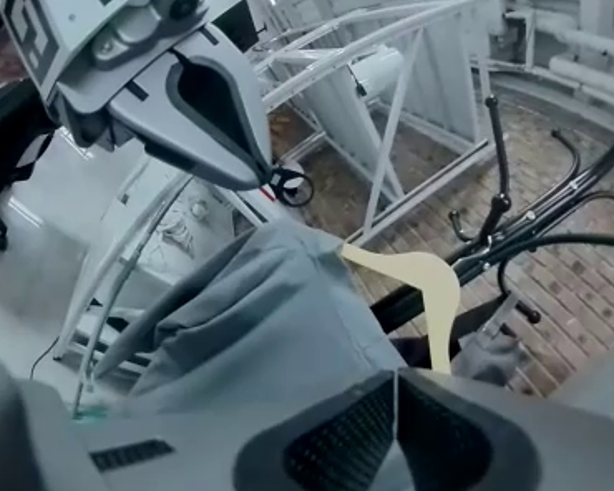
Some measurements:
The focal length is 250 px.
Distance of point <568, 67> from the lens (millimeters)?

Approx. 563 mm.

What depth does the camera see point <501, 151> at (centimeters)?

Approx. 28.4 cm.

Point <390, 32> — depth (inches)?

Approx. 19.4 in.

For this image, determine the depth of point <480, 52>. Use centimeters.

Approx. 56.8 cm.

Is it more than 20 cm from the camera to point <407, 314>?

Yes.

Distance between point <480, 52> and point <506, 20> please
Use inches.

Approx. 30.7 in.

